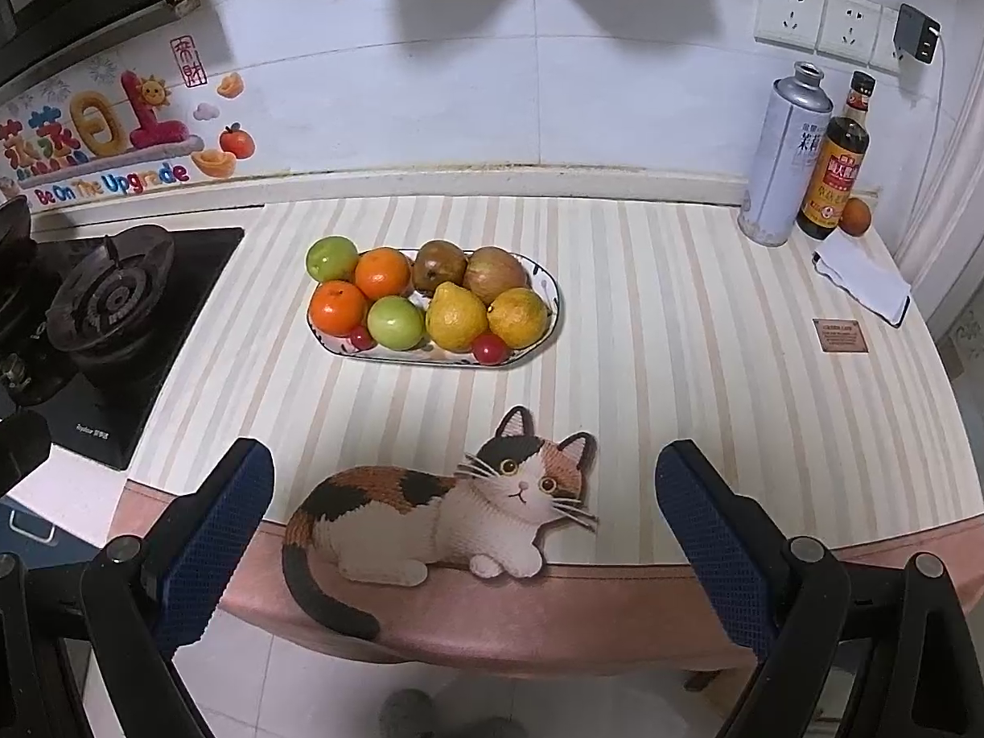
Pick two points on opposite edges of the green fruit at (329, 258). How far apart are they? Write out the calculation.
Real size: about 6.0 cm
Edges: (305, 260), (358, 257)
Apparent size = sqrt((358 - 305)^2 + (260 - 257)^2) = 53 px
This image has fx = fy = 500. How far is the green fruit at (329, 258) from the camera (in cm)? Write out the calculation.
Distance = focal length * real size / apparent size = 500 * 6.0 / 53 = 56.6 cm
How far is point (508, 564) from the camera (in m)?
0.374
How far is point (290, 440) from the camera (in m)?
0.473
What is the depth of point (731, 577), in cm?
7.4
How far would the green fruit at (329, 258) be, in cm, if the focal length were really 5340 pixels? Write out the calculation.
Distance = focal length * real size / apparent size = 5340 * 6.0 / 53 = 604.5 cm
